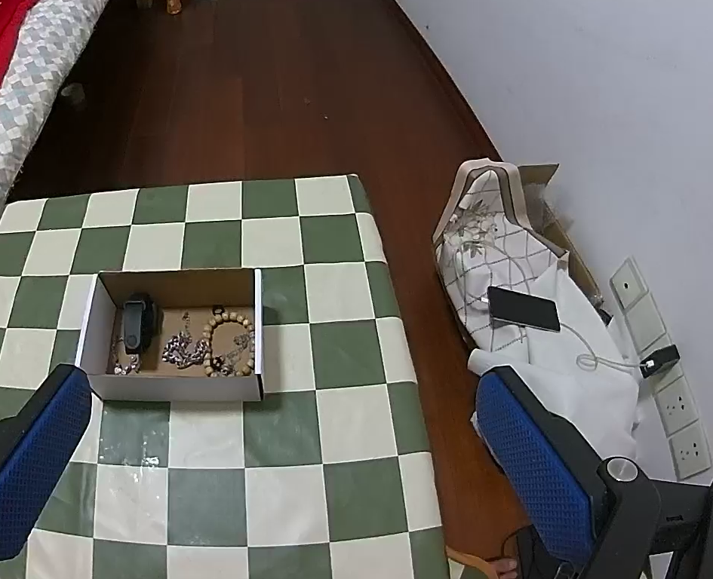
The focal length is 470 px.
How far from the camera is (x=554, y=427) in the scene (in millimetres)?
86

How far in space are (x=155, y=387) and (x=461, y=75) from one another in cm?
145.1

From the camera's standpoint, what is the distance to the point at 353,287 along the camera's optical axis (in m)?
0.560

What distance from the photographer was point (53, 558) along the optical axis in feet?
1.095

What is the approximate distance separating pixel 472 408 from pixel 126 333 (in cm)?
75.6

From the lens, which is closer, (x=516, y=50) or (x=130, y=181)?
(x=516, y=50)

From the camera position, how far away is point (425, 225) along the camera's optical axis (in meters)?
1.244

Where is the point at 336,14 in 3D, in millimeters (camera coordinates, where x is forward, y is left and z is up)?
(1937, 59, 1297)

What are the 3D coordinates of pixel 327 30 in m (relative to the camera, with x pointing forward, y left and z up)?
(1.821, 0.096, 1.133)

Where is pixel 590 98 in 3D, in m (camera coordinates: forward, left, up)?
(0.864, -0.528, 0.392)

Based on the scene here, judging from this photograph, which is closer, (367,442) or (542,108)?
(367,442)

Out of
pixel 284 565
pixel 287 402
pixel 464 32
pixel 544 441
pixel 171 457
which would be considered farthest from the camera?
pixel 464 32

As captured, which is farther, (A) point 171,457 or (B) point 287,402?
(B) point 287,402

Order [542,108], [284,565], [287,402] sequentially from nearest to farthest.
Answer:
[284,565]
[287,402]
[542,108]

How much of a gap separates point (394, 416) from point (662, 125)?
69.9 cm

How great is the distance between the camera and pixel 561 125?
98.7cm

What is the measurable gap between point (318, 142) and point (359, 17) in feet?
3.276

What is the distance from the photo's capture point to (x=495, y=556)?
797 millimetres

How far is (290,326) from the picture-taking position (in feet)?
1.709

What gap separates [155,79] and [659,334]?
1.767 metres

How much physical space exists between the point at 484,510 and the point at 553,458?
2.971 feet

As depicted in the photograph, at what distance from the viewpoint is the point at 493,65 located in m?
1.243

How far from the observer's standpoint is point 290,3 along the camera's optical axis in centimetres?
196.9
